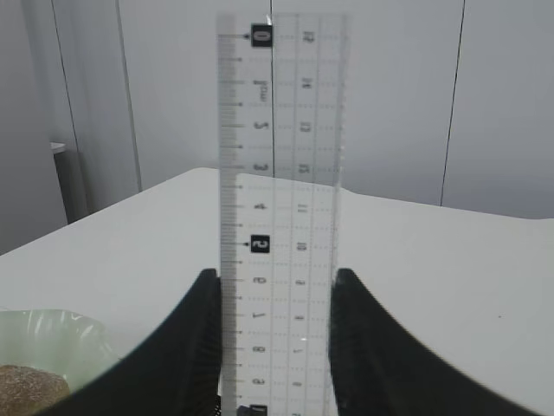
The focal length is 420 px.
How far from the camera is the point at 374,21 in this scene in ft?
2.888

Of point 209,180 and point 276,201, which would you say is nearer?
point 276,201

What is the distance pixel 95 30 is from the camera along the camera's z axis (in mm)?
1264

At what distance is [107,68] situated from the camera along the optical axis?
1.296 metres

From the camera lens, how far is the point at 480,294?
554 millimetres

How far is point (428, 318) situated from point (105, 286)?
0.439 metres

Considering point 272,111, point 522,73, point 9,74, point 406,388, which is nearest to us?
point 406,388

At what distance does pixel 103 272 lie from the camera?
2.122 ft

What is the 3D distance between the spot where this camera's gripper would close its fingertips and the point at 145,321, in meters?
0.463

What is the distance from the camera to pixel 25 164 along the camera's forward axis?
1261 mm

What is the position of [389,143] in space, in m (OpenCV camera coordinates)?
(0.248, -0.106, 0.948)

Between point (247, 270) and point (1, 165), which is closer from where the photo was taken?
point (247, 270)

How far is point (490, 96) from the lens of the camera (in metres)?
0.835

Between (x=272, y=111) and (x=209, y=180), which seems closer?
(x=272, y=111)

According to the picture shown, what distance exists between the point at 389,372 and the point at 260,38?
7.7cm

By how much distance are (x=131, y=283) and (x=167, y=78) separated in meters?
0.704

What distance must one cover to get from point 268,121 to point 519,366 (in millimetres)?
453

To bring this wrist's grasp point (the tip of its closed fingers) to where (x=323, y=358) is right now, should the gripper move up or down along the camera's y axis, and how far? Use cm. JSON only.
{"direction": "down", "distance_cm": 2.1}

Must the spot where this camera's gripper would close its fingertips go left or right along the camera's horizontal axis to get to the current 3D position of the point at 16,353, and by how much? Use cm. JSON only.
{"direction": "left", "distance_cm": 27.3}

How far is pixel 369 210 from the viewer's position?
2.724 feet

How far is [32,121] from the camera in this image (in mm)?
1254

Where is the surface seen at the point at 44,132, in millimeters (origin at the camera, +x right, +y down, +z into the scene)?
(-706, -178, 1292)

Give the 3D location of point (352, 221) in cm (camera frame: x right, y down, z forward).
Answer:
(13.7, 5.6, 78.6)

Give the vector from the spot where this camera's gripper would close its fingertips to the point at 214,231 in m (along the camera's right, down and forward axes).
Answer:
(-0.115, 0.048, 0.645)

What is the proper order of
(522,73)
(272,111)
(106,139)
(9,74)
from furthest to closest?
(106,139)
(9,74)
(522,73)
(272,111)

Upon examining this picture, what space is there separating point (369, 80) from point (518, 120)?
30.1 cm
